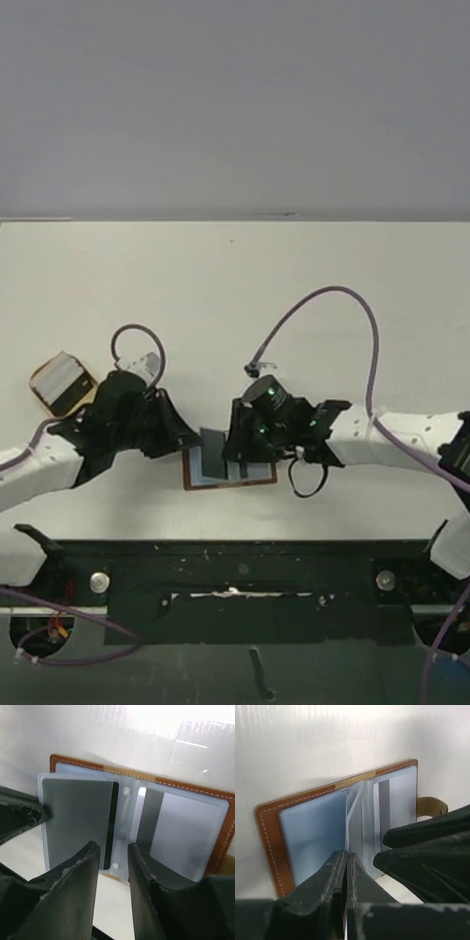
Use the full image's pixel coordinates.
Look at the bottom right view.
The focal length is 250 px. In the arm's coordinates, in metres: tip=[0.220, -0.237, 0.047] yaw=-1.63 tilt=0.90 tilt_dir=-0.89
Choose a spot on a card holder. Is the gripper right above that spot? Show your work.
Card holder: at (307, 829)
Going straight down, the gripper lands at: (312, 837)
Error right in the image ~ -0.003 m
Error up in the image ~ 0.007 m
Image right, in the arm's axes = (cos(yaw), sin(yaw)) = (cos(-1.63), sin(-1.63)) = (-0.059, -0.998)
Image up, in the arm's axes = (-sin(yaw), cos(yaw)) = (0.998, -0.059)
Move = error right * image right + error up * image up = -0.003 * (-0.059, -0.998) + 0.007 * (0.998, -0.059) = (0.007, 0.003) m
New position = tip + move = (0.220, -0.237) + (0.007, 0.003) = (0.227, -0.234) m
Distance to move = sqrt(0.007**2 + 0.003**2) = 0.008 m
Lined up (within 0.02 m)? 0.008 < 0.02, so yes
